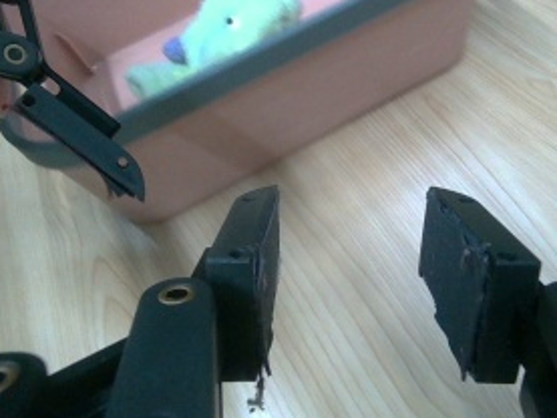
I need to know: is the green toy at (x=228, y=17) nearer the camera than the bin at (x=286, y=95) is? no
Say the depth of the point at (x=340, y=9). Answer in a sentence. From where the picture was taken, the point at (x=340, y=9) is about 0.193 m away.
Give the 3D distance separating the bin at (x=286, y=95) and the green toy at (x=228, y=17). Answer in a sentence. Going straight from the bin at (x=286, y=95) to the green toy at (x=228, y=17) covers 0.086 m.
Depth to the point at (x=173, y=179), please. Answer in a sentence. The point at (x=173, y=179) sits 0.238 m from the camera.
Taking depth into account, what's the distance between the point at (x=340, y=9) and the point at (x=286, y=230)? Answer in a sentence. Taking depth into account, the point at (x=340, y=9) and the point at (x=286, y=230) are 0.116 m apart.
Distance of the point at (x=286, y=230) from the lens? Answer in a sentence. The distance between the lens and the point at (x=286, y=230) is 0.245 m.
